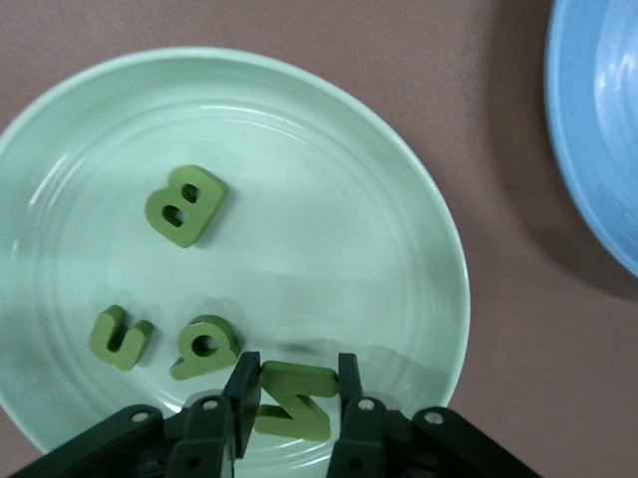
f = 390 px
(1) Tell me the distance from the viewpoint to the pale green plate at x=298, y=199. Give it in cm.
Solution: 15.7
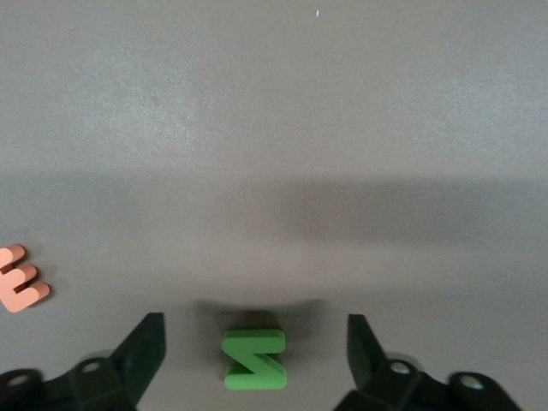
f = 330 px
(2) Tell me the distance from the viewpoint to the green letter at x=254, y=360. Give it in cm.
Solution: 16.5
